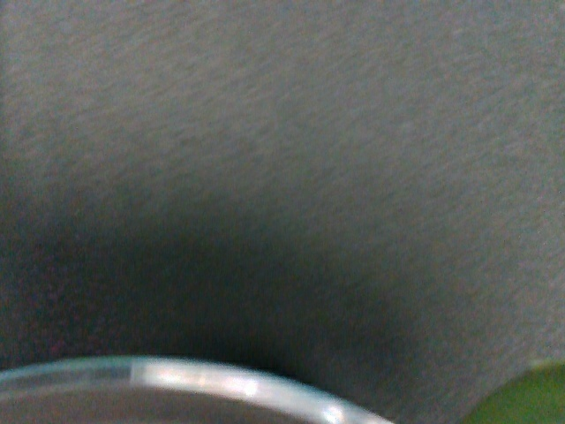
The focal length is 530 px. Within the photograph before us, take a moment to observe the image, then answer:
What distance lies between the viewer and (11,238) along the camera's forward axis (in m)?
0.157

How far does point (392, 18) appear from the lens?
0.154m

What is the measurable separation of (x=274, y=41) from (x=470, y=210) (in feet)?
0.244

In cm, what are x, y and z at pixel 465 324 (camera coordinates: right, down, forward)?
(5.2, 3.2, 15.4)

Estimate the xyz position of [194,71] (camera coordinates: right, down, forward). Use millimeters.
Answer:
(-26, -41, 157)

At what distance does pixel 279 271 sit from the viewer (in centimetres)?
15.5

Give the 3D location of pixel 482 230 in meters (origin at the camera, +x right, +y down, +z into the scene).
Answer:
(0.057, 0.005, 0.154)

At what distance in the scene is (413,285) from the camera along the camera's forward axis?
0.154 m

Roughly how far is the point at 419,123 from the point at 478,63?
2.4 centimetres

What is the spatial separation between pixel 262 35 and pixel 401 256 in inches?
2.97

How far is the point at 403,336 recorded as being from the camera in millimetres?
154

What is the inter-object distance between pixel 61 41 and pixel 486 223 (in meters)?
0.134

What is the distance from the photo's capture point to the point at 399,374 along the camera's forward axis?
0.505 ft

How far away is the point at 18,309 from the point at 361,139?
0.364 ft

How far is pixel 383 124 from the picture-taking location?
15.4 cm

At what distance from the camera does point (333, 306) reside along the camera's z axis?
0.507 ft

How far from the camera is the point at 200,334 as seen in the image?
15.5 cm

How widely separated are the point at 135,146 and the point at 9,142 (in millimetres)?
37
